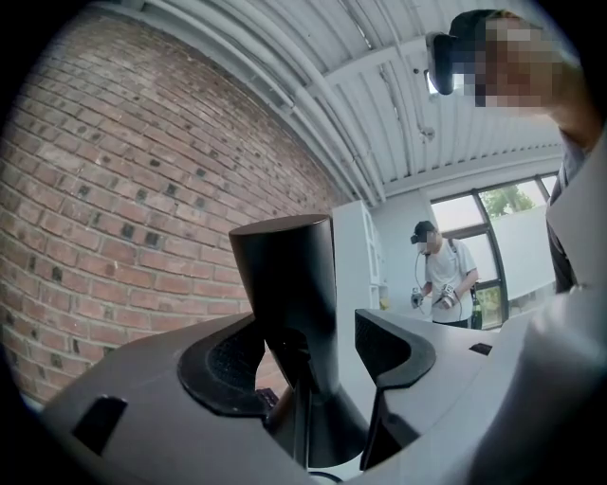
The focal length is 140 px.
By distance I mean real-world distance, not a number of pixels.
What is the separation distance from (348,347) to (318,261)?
40.65 inches

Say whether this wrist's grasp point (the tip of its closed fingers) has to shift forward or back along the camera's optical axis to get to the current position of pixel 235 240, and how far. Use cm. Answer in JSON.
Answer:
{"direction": "back", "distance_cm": 4.5}

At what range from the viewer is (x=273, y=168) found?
0.787 metres

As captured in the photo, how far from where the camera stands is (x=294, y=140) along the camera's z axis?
3.463 feet

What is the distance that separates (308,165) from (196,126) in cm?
90.2

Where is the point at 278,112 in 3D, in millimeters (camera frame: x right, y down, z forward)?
(-235, -1084, 942)

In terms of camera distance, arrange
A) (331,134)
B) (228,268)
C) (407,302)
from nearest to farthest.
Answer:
1. (228,268)
2. (331,134)
3. (407,302)

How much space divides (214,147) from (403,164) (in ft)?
7.544

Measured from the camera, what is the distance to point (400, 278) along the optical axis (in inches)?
69.31

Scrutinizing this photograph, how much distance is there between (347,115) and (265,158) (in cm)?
115.3

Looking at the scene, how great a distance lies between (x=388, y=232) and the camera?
6.624ft

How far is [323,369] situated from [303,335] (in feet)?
0.153

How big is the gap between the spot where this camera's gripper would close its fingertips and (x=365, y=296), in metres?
0.874

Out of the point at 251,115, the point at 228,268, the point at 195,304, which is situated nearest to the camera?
the point at 195,304

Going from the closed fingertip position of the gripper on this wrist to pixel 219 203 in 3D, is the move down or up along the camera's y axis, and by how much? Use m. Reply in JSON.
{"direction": "up", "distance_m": 0.204}

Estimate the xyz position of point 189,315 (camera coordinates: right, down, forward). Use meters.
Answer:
(-0.361, 0.229, 0.340)

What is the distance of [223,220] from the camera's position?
1.642ft

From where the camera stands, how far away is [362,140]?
1.452 meters

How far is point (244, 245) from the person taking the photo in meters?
0.063

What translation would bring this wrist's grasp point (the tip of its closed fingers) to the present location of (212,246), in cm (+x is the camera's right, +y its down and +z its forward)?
(-33.8, -3.7, 34.4)

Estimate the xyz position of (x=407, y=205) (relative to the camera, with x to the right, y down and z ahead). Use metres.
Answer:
(1.565, -0.576, 1.930)

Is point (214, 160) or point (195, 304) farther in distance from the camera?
point (214, 160)

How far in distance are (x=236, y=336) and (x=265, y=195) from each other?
2.343 ft

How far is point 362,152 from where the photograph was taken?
1.241m

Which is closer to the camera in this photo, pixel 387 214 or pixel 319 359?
pixel 319 359

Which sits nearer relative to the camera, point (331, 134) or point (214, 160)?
point (214, 160)

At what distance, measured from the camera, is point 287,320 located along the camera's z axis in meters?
0.073
